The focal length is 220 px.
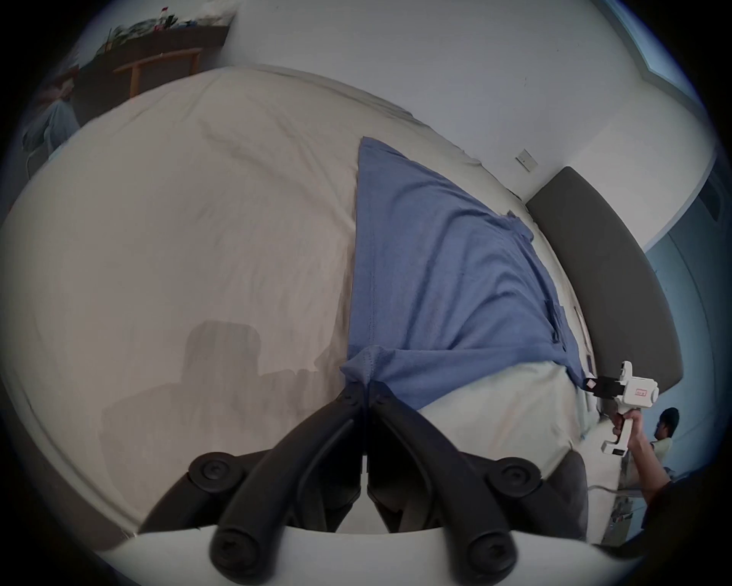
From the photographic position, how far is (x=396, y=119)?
2.174 feet

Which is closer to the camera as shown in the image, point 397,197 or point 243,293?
point 243,293

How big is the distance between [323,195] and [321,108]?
39.1 centimetres

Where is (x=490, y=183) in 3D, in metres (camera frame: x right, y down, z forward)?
(0.594, -0.525, 0.842)

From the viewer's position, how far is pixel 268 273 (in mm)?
152

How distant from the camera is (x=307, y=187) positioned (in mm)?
218

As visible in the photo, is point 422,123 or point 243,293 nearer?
point 243,293

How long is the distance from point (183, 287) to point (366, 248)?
0.175 metres

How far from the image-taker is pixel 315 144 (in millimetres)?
279

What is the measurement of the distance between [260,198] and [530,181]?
1.722 m

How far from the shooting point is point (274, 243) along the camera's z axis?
6.54 inches

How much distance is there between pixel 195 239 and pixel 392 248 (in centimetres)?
19.9

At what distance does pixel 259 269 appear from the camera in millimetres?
149

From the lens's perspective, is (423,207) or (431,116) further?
(431,116)

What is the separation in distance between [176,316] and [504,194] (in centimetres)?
127.1

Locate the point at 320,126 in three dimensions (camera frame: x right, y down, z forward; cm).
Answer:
(-8.8, -32.0, 32.9)

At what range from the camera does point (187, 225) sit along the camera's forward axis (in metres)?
0.132

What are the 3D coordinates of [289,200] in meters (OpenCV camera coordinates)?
(-0.077, -0.094, 0.197)

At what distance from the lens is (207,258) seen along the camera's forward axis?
0.131m

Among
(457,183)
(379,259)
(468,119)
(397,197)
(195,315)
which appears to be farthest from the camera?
(468,119)

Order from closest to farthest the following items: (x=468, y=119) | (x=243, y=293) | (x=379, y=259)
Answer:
(x=243, y=293)
(x=379, y=259)
(x=468, y=119)

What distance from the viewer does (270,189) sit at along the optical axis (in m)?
0.192

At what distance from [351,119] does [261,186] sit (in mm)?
407
